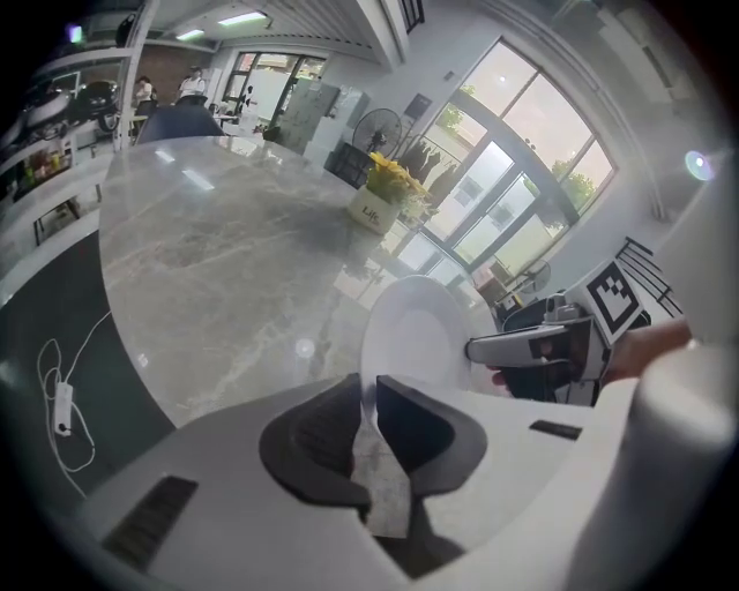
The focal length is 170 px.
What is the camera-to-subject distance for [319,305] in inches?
7.98

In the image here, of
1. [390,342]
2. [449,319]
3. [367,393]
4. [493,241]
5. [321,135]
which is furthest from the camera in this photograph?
[493,241]

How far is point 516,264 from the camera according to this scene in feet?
10.77

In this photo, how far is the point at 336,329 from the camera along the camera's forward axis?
0.635 feet

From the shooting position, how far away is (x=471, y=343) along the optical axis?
0.16 meters

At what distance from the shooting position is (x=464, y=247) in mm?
3622

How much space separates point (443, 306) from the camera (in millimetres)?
164

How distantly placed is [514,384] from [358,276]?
0.26 meters

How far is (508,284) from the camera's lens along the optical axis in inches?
130.92

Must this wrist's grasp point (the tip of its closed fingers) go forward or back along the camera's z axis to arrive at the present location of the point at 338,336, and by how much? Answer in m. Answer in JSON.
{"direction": "forward", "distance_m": 0.079}

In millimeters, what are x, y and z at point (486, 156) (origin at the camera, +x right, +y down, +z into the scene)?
(2409, -2687, 2489)

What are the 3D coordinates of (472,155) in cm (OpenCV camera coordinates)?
(211.2, -268.2, 255.1)

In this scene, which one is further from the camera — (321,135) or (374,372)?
(321,135)

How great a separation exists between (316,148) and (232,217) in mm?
3844

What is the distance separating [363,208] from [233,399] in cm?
40.6

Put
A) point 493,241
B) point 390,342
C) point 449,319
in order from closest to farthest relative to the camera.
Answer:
1. point 390,342
2. point 449,319
3. point 493,241

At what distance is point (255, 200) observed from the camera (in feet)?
0.88

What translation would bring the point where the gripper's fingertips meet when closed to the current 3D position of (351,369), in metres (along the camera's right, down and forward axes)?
(-0.023, 0.030, 0.061)

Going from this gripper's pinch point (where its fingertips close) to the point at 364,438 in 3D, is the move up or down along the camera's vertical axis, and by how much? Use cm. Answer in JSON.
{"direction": "down", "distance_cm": 8.2}

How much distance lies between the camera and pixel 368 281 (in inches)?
11.11

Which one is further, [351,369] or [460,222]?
[460,222]

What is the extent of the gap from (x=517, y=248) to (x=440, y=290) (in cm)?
462.5

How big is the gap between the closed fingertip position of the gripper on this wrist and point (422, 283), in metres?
0.08

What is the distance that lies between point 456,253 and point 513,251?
4.448 ft

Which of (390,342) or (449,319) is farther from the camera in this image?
(449,319)

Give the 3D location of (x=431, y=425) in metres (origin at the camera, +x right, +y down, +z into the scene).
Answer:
(0.029, 0.060, 0.062)

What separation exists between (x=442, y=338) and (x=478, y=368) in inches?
8.49
